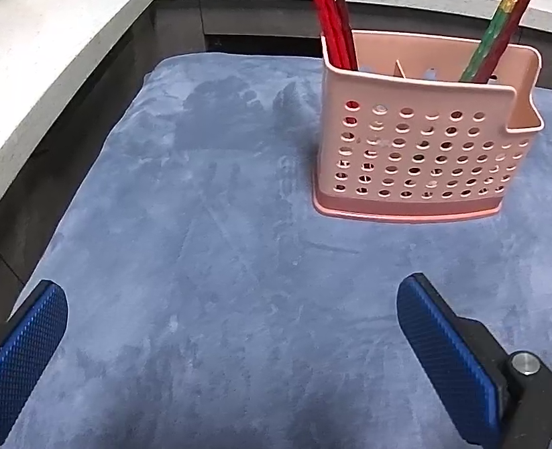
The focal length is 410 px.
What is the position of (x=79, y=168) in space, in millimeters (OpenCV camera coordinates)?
(-257, -68, 494)

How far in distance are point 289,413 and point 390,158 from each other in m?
0.196

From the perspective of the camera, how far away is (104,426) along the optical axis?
0.248 metres

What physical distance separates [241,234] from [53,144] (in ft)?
0.841

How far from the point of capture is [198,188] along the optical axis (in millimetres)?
378

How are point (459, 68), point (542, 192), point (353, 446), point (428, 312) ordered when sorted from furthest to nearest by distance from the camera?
point (542, 192) → point (459, 68) → point (353, 446) → point (428, 312)

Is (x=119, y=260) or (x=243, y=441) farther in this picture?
(x=119, y=260)

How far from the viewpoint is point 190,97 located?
456 mm

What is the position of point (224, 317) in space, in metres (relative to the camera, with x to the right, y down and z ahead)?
(-0.037, 0.070, 0.304)

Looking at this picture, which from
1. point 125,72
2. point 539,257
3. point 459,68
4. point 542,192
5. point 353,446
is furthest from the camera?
point 125,72

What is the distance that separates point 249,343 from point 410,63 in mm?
245

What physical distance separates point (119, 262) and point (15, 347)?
10.31 inches

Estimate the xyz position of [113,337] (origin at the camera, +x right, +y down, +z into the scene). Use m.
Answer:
(-0.120, 0.090, 0.290)

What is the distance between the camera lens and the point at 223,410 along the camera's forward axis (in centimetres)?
26.2

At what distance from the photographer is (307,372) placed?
0.915 ft

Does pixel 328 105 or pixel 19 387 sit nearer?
pixel 19 387

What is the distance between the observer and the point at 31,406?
250 millimetres

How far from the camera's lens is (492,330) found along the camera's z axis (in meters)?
0.291

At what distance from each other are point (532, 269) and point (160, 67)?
1.624ft

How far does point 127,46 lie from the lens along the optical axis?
56.0cm

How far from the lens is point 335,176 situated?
0.324 metres

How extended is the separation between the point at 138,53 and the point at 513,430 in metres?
0.692

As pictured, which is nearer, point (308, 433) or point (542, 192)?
point (308, 433)
